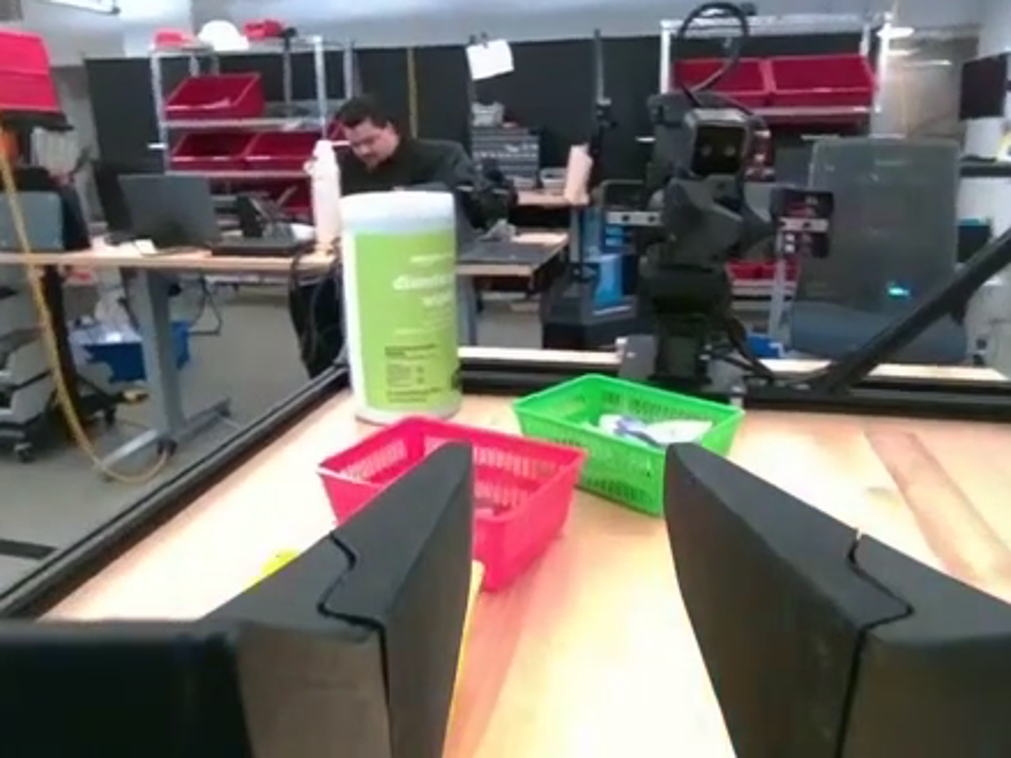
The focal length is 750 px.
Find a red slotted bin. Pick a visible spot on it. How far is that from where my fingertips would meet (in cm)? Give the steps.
Where the fingertips would meet: at (574, 482), depth ≈ 11.0 cm
Red slotted bin: at (830, 79), depth ≈ 378.8 cm
Forward = object depth − fingertip depth = 378.8 − 11.0 = 367.8 cm
Right of the fingertips ≈ 164.9 cm
Down from the fingertips ≈ -141.5 cm
Distance = √(forward² + right² + down²) = √(367.8² + 164.9² + (-141.5)²) = 427.2 cm
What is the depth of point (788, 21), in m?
4.134
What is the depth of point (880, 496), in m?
0.552
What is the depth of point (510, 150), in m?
3.999
